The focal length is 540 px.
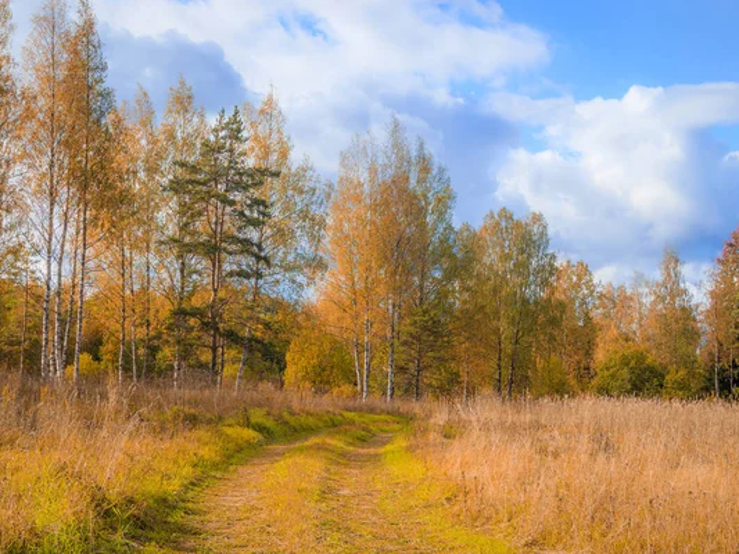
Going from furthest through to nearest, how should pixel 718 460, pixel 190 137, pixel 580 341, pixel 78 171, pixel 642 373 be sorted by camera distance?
pixel 580 341 → pixel 642 373 → pixel 190 137 → pixel 78 171 → pixel 718 460

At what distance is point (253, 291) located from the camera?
23337 mm

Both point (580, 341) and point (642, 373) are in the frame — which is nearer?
point (642, 373)

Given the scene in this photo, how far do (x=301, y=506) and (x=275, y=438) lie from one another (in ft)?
26.8

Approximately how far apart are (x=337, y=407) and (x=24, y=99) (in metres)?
15.8

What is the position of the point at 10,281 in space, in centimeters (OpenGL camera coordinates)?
(-1793, -24, -2689)

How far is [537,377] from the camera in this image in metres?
40.7

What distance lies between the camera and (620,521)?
5859 mm

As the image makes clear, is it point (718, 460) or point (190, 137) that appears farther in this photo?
point (190, 137)

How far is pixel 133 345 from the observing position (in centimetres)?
2508

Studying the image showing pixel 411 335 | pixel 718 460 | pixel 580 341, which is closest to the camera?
pixel 718 460

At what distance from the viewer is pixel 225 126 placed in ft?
70.9

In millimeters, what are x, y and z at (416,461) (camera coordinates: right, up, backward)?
(936, -3687, -10843)

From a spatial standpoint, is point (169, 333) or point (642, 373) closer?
point (169, 333)

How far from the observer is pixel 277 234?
78.9 ft

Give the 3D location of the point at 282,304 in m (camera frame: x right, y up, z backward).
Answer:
(-3.83, -1.19, -23.78)

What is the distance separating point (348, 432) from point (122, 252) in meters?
13.2

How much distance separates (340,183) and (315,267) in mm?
4991

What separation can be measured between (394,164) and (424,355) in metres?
10.8

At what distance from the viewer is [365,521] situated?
22.8ft

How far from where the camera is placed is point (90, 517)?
4906 mm

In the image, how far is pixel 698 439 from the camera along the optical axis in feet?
33.2

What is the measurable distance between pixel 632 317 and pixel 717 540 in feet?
193
